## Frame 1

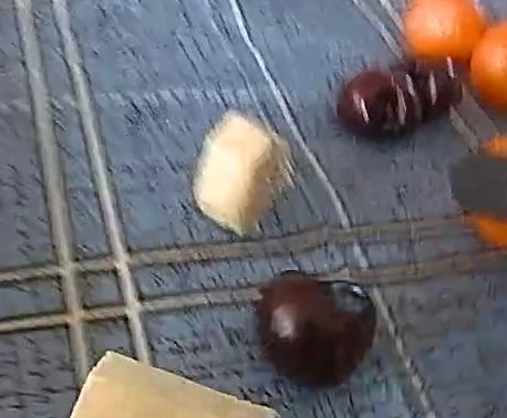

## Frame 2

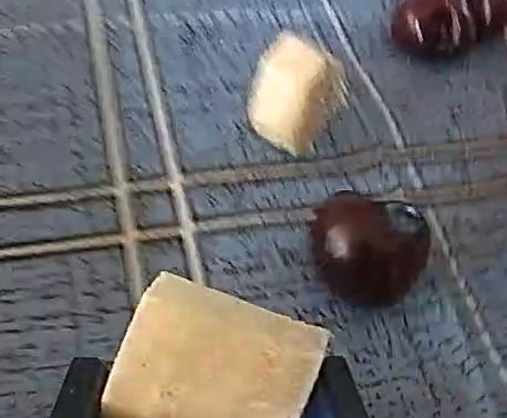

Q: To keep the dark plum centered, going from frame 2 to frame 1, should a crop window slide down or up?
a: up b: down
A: b
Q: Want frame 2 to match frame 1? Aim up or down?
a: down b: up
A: b
